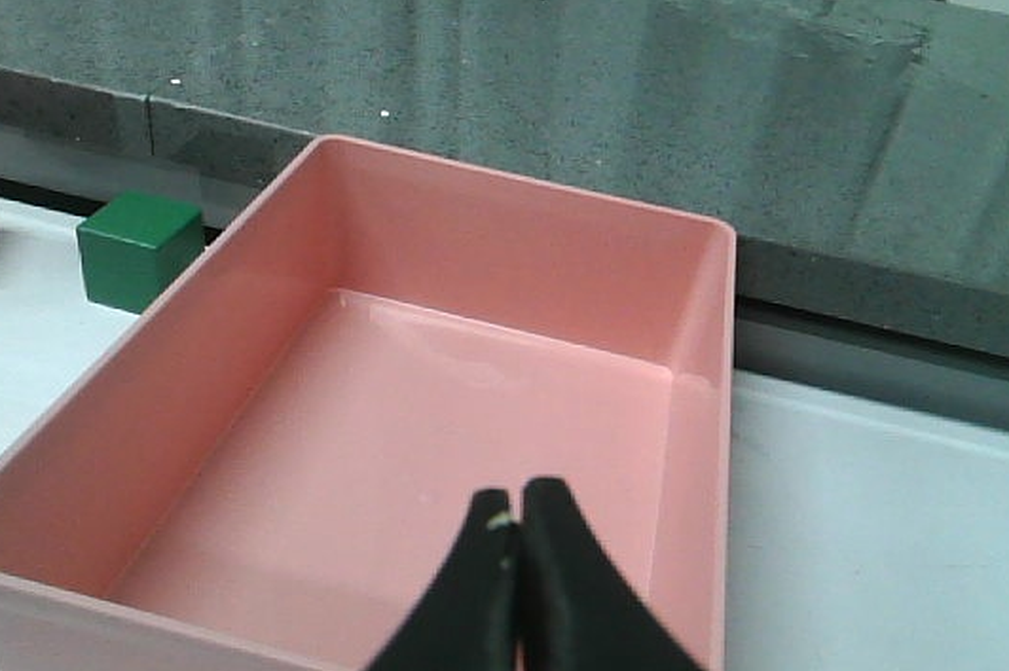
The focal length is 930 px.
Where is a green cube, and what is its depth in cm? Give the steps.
Location: (143, 237)
Opposite edges: (88, 291), (177, 201)
Size in the image = sqrt((177 - 88)^2 + (291 - 201)^2) = 127 px
Real size ≈ 7.1 cm
Distance from the camera = focal length * real size / size in the image = 930 * 7.1 / 127 = 52.0 cm
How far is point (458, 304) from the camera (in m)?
0.56
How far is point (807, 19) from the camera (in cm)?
87.4
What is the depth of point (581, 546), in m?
0.10
